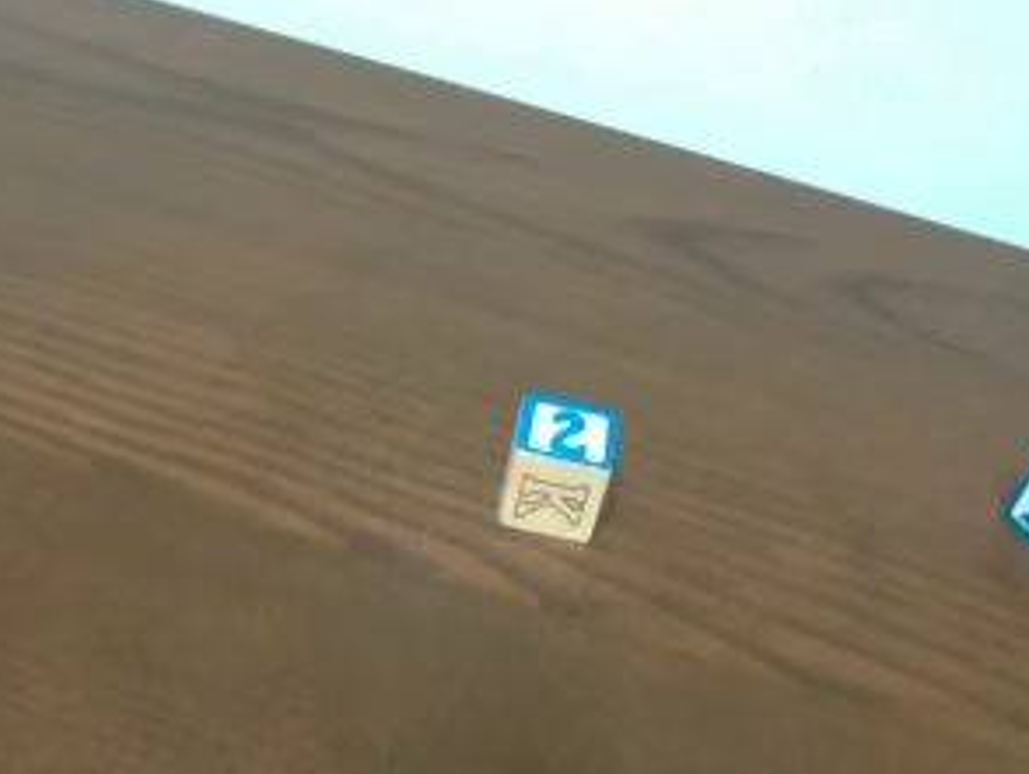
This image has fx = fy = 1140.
longest dimension the stray block at pixel (565, 432)
(A) 0.8in (B) 1.6in
Answer: (B)
Confirm or deny: the stray block at pixel (565, 432) is wider than 0.5in.
(A) No (B) Yes
Answer: (B)
